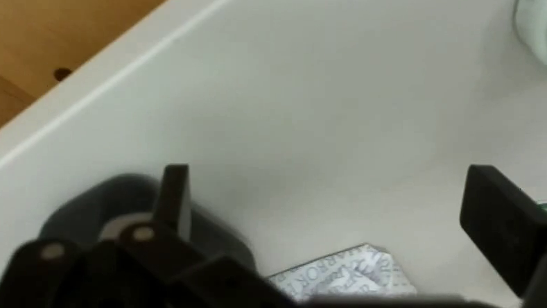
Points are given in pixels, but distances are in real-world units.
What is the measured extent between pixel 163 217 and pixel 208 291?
0.039 m

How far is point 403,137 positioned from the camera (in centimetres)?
40.1

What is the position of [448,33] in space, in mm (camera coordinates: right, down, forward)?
(109, -76, 325)

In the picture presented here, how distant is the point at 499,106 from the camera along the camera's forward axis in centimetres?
39.3

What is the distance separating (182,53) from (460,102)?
0.681 feet

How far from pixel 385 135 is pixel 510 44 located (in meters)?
0.104

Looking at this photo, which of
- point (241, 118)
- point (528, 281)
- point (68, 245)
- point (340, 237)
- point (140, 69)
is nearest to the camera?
point (68, 245)

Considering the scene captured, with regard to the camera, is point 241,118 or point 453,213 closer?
point 241,118

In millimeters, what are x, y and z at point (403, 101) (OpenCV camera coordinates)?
(91, -37, 368)

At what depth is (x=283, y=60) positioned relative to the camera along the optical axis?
0.316 m

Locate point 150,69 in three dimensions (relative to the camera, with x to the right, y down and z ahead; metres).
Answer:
(-0.075, -0.051, 0.302)

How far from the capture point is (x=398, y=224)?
19.82 inches

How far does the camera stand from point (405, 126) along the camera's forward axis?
391mm

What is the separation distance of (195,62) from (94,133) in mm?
90

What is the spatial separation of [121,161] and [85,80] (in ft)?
0.220

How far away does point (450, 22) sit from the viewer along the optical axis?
0.318 m

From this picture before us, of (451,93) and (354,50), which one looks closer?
(354,50)

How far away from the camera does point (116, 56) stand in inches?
12.35

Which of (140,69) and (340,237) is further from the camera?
(340,237)

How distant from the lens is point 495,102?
388 millimetres

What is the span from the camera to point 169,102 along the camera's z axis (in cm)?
32.5

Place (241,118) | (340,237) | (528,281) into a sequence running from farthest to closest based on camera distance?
(340,237)
(241,118)
(528,281)

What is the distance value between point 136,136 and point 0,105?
0.675ft
